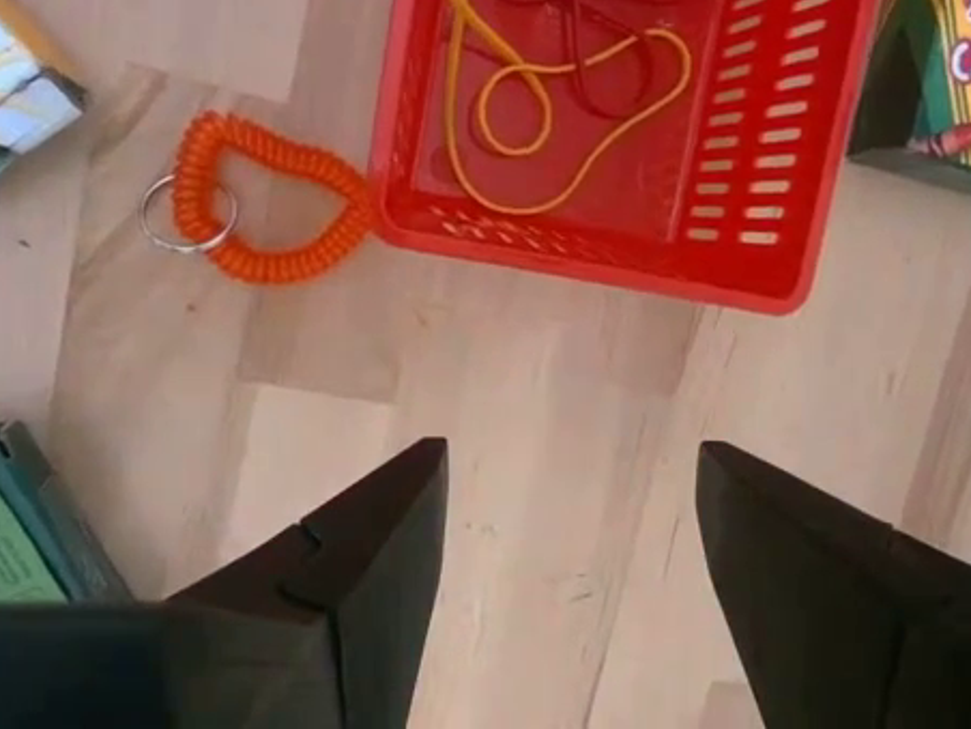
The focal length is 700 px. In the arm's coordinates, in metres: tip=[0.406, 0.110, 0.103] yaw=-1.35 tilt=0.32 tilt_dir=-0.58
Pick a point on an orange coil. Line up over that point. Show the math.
Orange coil: pixel (258, 198)
Where the gripper would land: (467, 355)
Error right in the picture ≈ -0.060 m
Error up in the picture ≈ 0.047 m
Picture right, in the arm's axes = (cos(yaw), sin(yaw)) = (cos(-1.35), sin(-1.35)) = (0.219, -0.976)
Picture up, in the arm's axes = (-sin(yaw), cos(yaw)) = (0.976, 0.219)
Move = error right × picture right + error up × picture up = -0.060 × (0.219, -0.976) + 0.047 × (0.976, 0.219) = (0.033, 0.069) m
New position = tip + move = (0.406, 0.110) + (0.033, 0.069) = (0.439, 0.179) m
Length of the move = √(0.033² + 0.069²) = 0.076 m
Lined up before moving (within 0.02 m)? 0.076 ≥ 0.02, so no
